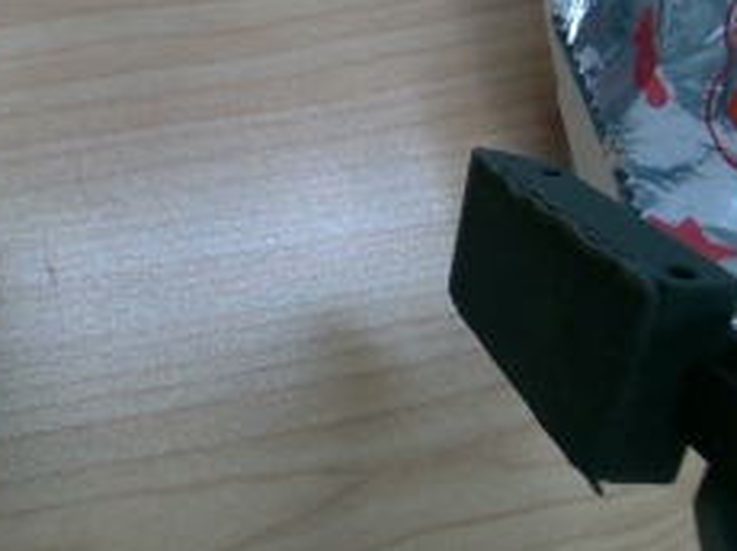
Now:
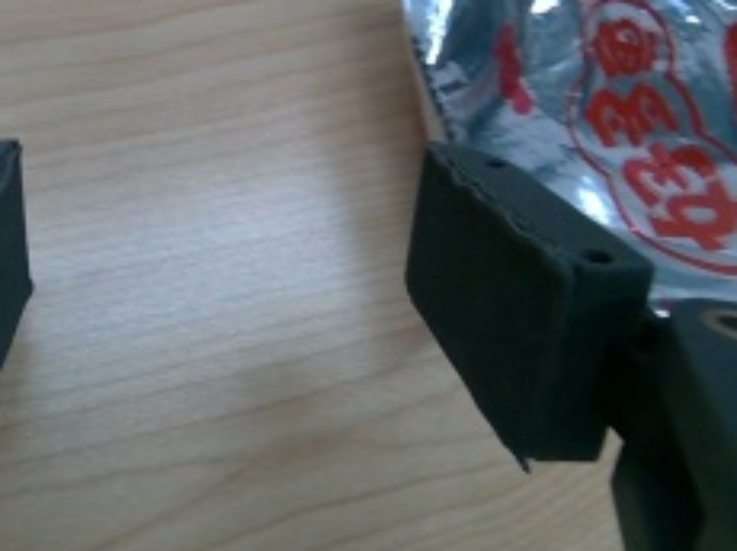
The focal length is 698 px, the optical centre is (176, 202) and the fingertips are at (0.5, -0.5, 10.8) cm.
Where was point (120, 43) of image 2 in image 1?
[223, 14]
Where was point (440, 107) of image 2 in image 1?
[588, 93]
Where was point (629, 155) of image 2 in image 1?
out of view
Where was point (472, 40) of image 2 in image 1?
[612, 23]
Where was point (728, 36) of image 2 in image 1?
out of view
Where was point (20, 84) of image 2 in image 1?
[119, 54]
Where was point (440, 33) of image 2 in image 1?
[579, 14]
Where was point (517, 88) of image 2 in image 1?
[652, 78]
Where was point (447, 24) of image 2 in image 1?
[586, 4]
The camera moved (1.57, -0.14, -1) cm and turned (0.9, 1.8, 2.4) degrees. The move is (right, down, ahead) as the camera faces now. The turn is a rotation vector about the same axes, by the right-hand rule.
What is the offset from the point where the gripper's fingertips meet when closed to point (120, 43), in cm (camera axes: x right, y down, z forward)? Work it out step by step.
In image 1: (223, 14)
Lens distortion: small
With the camera's turn undone = (223, 14) rotated by (-0.9, -1.8, -2.4) degrees = (193, 25)
Parallax in x = 193 - 120 = 73 px
Pixels from centre = 193 - 176 = 17 px
Depth = (focal length * move right - pixels from centre * move ahead) / parallax = (698 * 1.57 - 17 * (-1)) / 73 = (1095.86 - (-17)) / 73 = 1112.86 / 73 = 15.2 cm
Right of the camera = (x - centre x) * depth / focal length = (120 - 176) * 15.2 / 698 = -1.2 cm
Down from the camera = (y - centre y) * depth / focal length = (43 - 202) * 15.2 / 698 = -3.5 cm
Offset = (right, down, depth) - fingertips = (-1.2, -3.5, 15.2) - (0.5, -0.5, 10.8) = (-1.7, -3.0, 4.4) cm
Would closing now pinch that exact spot? no
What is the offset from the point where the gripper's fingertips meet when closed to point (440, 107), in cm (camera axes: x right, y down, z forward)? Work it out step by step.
In image 1: (588, 93)
Lens distortion: small
With the camera's turn undone = (588, 93) rotated by (-0.9, -1.8, -2.4) degrees = (553, 90)
Parallax in x = 553 - 440 = 113 px
Pixels from centre = 553 - 176 = 377 px
Depth = (focal length * move right - pixels from centre * move ahead) / parallax = (698 * 1.57 - 377 * (-1)) / 113 = (1095.86 - (-377)) / 113 = 1472.86 / 113 = 13.0 cm
Right of the camera = (x - centre x) * depth / focal length = (440 - 176) * 13.0 / 698 = 4.9 cm
Down from the camera = (y - centre y) * depth / focal length = (107 - 202) * 13.0 / 698 = -1.8 cm
Offset = (right, down, depth) - fingertips = (4.9, -1.8, 13.0) - (0.5, -0.5, 10.8) = (4.4, -1.3, 2.2) cm
Would closing now pinch that exact spot? no
